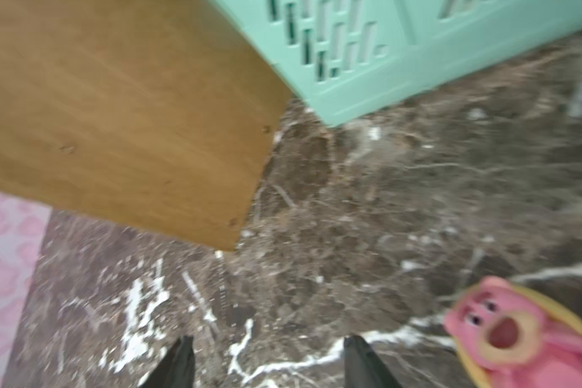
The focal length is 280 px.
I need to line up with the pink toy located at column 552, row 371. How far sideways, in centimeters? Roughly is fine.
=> right: 12
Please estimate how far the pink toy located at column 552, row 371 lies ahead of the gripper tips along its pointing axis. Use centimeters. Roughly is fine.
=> 1
